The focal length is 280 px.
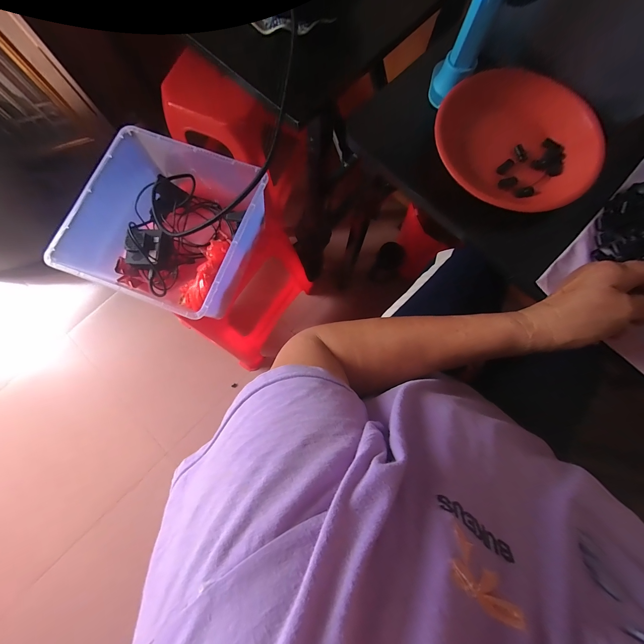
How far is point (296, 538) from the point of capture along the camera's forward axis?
11.4cm

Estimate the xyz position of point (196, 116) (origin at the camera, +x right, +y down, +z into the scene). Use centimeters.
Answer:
(-32.7, -53.5, 73.7)

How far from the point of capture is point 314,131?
0.45 metres

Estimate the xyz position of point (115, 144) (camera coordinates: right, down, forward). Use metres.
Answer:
(-0.385, -0.331, 0.529)

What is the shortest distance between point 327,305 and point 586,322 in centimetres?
86.5

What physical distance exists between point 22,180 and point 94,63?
0.51 m

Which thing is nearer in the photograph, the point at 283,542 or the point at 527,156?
the point at 283,542

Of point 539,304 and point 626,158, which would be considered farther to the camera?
point 626,158

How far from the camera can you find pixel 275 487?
0.14 meters

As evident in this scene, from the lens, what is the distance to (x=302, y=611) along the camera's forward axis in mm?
91

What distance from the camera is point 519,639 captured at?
0.12 m

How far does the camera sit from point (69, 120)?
96.4cm

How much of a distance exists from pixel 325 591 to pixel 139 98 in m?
1.29

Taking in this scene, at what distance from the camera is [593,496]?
22.4 cm

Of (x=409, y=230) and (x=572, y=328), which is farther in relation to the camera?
(x=409, y=230)

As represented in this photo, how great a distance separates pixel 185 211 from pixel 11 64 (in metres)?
0.75

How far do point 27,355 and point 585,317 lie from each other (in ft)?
5.73

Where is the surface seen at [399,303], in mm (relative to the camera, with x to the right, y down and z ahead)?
(138, -33, 507)

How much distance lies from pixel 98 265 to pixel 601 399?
103.4 centimetres

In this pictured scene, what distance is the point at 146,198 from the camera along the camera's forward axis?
0.62m

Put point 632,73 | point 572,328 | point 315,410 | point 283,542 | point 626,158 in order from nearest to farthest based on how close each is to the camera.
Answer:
point 283,542 → point 315,410 → point 572,328 → point 632,73 → point 626,158

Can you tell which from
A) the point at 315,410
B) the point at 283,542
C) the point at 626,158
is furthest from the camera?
the point at 626,158

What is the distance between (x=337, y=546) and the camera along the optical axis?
0.359 feet
